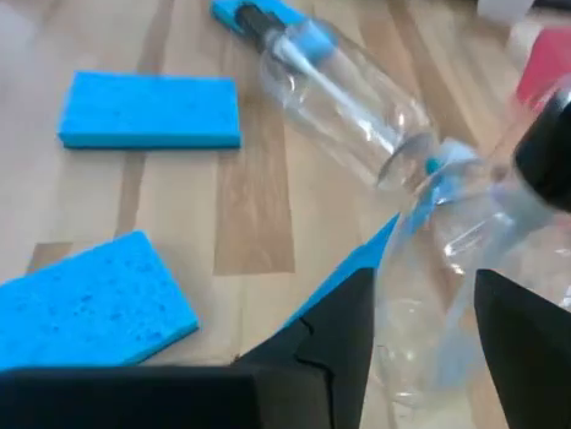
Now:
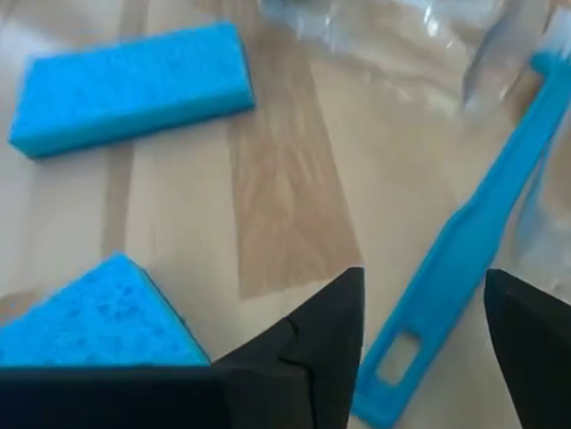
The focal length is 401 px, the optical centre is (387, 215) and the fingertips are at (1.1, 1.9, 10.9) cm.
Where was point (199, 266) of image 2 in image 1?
[186, 250]
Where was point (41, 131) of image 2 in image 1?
[82, 132]
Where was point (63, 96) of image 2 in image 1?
[99, 109]
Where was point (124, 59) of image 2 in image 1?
[148, 91]
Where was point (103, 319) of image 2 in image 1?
[123, 271]
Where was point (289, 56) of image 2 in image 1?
[271, 116]
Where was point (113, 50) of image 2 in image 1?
[140, 80]
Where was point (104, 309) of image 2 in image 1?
[128, 266]
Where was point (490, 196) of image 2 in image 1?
[378, 245]
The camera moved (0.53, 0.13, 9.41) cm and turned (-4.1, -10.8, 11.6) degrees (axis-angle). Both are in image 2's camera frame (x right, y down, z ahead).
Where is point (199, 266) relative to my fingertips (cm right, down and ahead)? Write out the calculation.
Same point in image 1: (186, 250)
Lens distortion: small
Corrected for the turn = (186, 250) rotated by (4.1, 10.8, -11.6) degrees = (281, 249)
Parallax in x = 281 - 199 = 82 px
Pixels from centre = 281 - 387 = -106 px
Depth = (focal length * move right - pixels from centre * move ahead) / parallax = (401 * 0.53 - (-106) * 9.41) / 82 = (212.53 - (-997.46)) / 82 = 1209.99 / 82 = 14.8 cm
Right of the camera = (x - centre x) * depth / focal length = (199 - 387) * 14.8 / 401 = -6.9 cm
Down from the camera = (y - centre y) * depth / focal length = (266 - 215) * 14.8 / 401 = 1.9 cm
From the fingertips = (right, down, depth) - fingertips = (-6.9, 1.9, 14.8) - (1.1, 1.9, 10.9) = (-8.0, 0.0, 3.9) cm
Between the fingers? no
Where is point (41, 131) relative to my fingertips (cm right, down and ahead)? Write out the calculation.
Same point in image 1: (82, 132)
Lens distortion: small
Corrected for the turn = (82, 132) rotated by (4.1, 10.8, -11.6) degrees = (173, 163)
Parallax in x = 173 - 41 = 132 px
Pixels from centre = 173 - 387 = -214 px
Depth = (focal length * move right - pixels from centre * move ahead) / parallax = (401 * 0.53 - (-214) * 9.41) / 132 = (212.53 - (-2013.74)) / 132 = 2226.27 / 132 = 16.9 cm
Right of the camera: about -14.8 cm
Down from the camera: about -3.5 cm
From the fingertips = (right, down, depth) - fingertips = (-14.8, -3.5, 16.9) - (1.1, 1.9, 10.9) = (-15.9, -5.4, 6.0) cm
Between the fingers? no
